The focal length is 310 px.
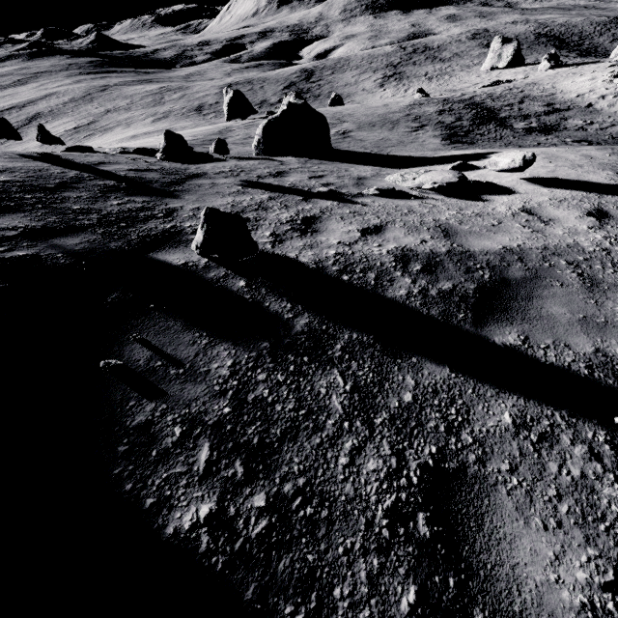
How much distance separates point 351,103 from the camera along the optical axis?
175 ft

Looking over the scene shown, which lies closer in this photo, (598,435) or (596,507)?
(596,507)

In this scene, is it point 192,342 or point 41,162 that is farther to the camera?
point 41,162

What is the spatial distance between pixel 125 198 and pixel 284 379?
474 cm

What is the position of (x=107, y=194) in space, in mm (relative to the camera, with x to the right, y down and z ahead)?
(-3431, -1950, 5266)

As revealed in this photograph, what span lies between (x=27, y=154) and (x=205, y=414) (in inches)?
352

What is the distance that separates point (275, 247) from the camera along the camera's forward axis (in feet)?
12.9

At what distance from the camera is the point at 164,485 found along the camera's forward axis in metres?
1.84

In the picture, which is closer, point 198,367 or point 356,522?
point 356,522

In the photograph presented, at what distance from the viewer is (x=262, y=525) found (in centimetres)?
173

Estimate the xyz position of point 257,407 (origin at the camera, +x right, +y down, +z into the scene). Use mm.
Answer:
(-376, 721, 2250)

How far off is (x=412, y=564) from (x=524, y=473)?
98cm

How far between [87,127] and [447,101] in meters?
63.6

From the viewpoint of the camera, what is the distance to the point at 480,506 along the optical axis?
1866 millimetres

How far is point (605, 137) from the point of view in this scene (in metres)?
16.5

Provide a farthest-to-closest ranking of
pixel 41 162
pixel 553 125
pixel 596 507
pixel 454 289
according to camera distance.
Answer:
1. pixel 553 125
2. pixel 41 162
3. pixel 454 289
4. pixel 596 507

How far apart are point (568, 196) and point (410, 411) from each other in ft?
21.7

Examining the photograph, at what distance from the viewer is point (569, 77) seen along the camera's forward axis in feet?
98.9

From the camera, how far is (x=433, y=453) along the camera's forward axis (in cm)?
210

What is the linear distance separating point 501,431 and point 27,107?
11201 centimetres

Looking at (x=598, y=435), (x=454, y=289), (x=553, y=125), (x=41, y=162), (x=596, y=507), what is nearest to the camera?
(x=596, y=507)

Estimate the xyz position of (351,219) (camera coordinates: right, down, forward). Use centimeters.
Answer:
(71, -147, 508)

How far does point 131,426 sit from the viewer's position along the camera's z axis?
82.0 inches
